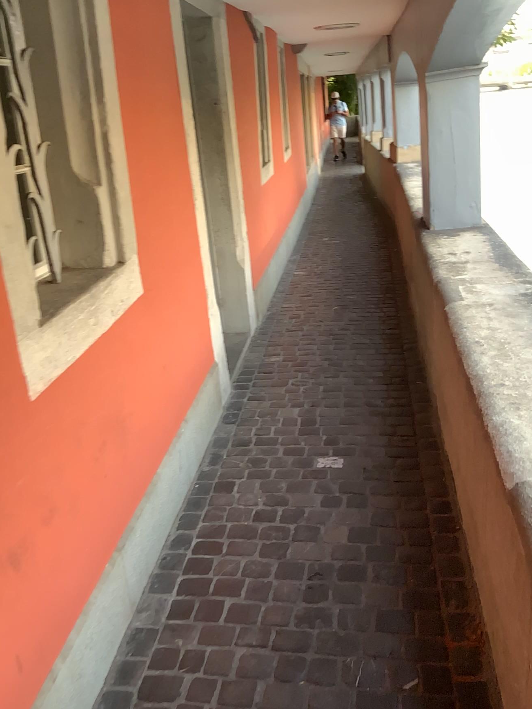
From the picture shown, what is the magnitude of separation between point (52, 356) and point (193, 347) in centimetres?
129

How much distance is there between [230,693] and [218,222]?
255 cm

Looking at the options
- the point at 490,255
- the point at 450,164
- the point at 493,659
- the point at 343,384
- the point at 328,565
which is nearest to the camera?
the point at 493,659

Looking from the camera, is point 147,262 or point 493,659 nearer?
point 493,659

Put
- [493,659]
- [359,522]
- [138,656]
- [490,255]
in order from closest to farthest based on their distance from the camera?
[493,659], [138,656], [359,522], [490,255]

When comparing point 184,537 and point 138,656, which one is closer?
point 138,656

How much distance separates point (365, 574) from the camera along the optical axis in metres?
2.04

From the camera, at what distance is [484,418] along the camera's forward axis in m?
1.70

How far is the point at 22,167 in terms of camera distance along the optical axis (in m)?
1.86

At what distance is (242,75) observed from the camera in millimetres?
4223

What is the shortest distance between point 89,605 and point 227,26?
345 centimetres

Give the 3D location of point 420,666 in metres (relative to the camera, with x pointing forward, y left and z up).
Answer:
(1.69, -0.40, -0.80)

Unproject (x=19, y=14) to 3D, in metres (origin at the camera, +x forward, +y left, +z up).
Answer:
(1.77, 0.67, 0.93)

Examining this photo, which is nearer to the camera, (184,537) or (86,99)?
(86,99)

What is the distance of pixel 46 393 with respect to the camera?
1.57 meters

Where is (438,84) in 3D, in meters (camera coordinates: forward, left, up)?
(3.59, -0.96, 1.50)

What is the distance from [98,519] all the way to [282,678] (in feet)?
2.09

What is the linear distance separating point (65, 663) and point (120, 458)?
60 centimetres

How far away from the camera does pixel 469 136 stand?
367 centimetres

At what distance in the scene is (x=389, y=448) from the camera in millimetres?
2759

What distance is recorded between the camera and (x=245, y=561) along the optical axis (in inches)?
84.8

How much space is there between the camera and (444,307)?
8.35 ft

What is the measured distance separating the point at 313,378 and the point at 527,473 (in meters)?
2.17
